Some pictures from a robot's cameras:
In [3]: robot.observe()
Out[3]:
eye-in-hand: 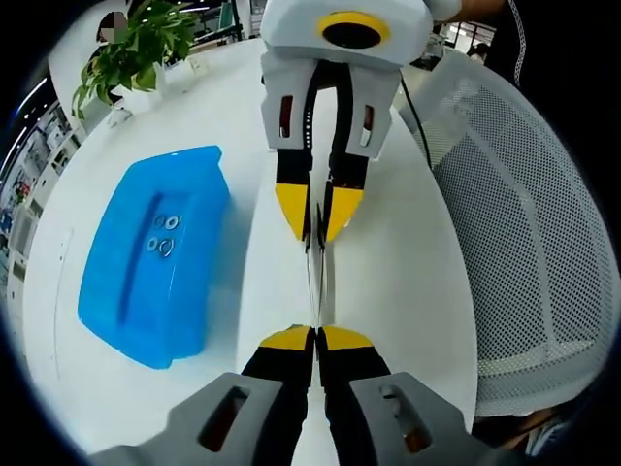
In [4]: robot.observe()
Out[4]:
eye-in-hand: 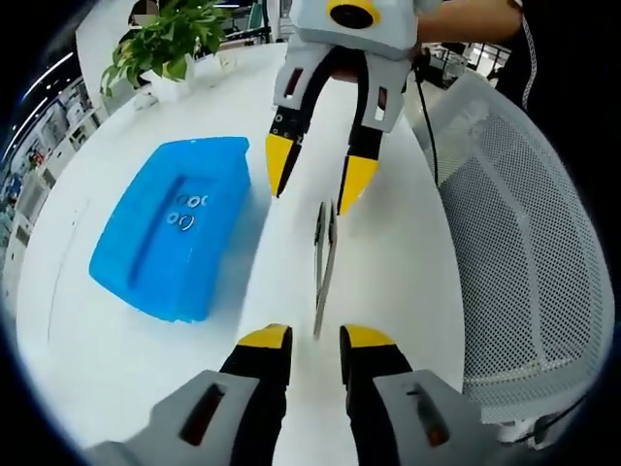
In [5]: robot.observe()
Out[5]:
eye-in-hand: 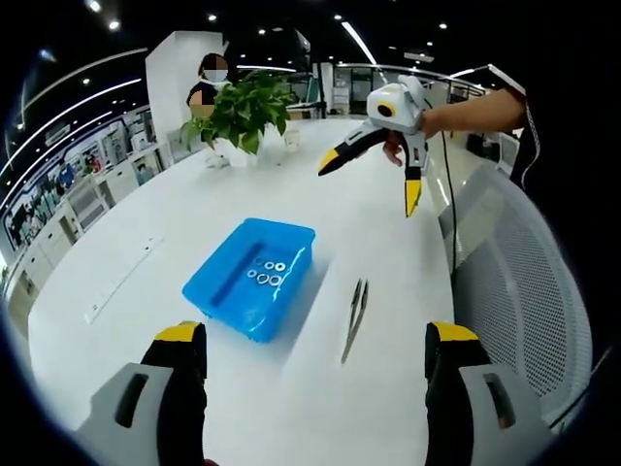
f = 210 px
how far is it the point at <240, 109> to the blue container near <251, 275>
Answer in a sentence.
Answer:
The estimated distance from the blue container near <251, 275> to the point at <240, 109> is 18.4 inches.
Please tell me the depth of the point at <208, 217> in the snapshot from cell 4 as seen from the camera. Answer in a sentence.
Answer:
The distance between the lens and the point at <208, 217> in the snapshot from cell 4 is 5.2 inches.
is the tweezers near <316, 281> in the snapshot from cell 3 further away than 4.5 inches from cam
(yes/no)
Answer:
yes
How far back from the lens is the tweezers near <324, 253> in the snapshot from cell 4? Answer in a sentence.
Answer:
The depth of the tweezers near <324, 253> in the snapshot from cell 4 is 6.8 inches.
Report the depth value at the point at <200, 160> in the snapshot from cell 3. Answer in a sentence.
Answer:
In camera coordinates, the point at <200, 160> in the snapshot from cell 3 has a depth of 5.9 inches.
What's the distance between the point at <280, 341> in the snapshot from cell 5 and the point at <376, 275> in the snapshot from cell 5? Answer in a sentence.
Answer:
The vector from the point at <280, 341> in the snapshot from cell 5 to the point at <376, 275> in the snapshot from cell 5 has a length of 6.4 inches.
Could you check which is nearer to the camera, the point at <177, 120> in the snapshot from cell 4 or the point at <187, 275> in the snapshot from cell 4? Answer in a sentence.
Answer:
Looking at the point at <177, 120> in the snapshot from cell 4 and the point at <187, 275> in the snapshot from cell 4, the camera sits closer to the point at <187, 275> in the snapshot from cell 4.
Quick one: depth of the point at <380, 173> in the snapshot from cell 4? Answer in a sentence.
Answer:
Relative to the camera, the point at <380, 173> in the snapshot from cell 4 sits at a depth of 9.0 inches.
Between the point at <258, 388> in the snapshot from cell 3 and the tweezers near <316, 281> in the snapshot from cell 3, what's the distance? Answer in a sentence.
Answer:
As the crow flies, the point at <258, 388> in the snapshot from cell 3 to the tweezers near <316, 281> in the snapshot from cell 3 is 4.0 inches.
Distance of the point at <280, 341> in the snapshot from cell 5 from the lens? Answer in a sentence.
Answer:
The photo places the point at <280, 341> in the snapshot from cell 5 at a depth of 8.5 inches.
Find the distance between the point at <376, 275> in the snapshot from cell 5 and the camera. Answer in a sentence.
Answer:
The distance between the lens and the point at <376, 275> in the snapshot from cell 5 is 11.3 inches.
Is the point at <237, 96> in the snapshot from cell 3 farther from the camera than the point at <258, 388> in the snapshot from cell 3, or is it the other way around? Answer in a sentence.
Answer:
Of the point at <237, 96> in the snapshot from cell 3 and the point at <258, 388> in the snapshot from cell 3, the more remote from the camera is the point at <237, 96> in the snapshot from cell 3.
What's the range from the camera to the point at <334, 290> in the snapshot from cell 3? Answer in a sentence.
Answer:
The point at <334, 290> in the snapshot from cell 3 sits 5.7 inches from the camera.
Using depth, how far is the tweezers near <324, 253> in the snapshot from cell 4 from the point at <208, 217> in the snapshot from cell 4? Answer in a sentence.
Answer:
The distance from the tweezers near <324, 253> in the snapshot from cell 4 to the point at <208, 217> in the snapshot from cell 4 is 3.8 inches.
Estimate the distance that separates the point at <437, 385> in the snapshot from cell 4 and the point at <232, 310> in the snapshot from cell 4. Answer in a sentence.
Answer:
As the crow flies, the point at <437, 385> in the snapshot from cell 4 to the point at <232, 310> in the snapshot from cell 4 is 5.7 inches.
